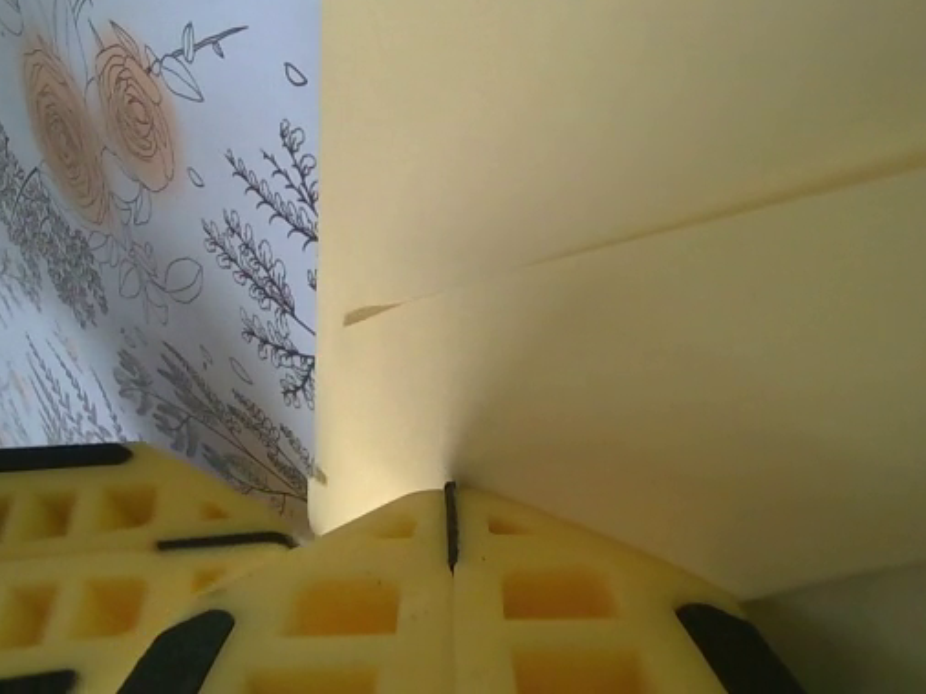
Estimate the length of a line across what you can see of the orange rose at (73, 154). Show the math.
True size ≈ 4.0 cm
Endpoints: (32, 45), (100, 225)
Size in pixels = sqrt((100 - 32)^2 + (225 - 45)^2) = 192 px
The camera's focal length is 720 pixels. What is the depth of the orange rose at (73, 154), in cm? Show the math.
Depth = focal length * true size / size in pixels = 720 * 4.0 / 192 = 15.0 cm
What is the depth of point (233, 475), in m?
0.154
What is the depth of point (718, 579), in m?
0.068
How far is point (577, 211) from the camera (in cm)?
6.3
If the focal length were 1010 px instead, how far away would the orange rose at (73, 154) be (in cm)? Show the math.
Depth = focal length * true size / size in pixels = 1010 * 4.0 / 192 = 21.0 cm
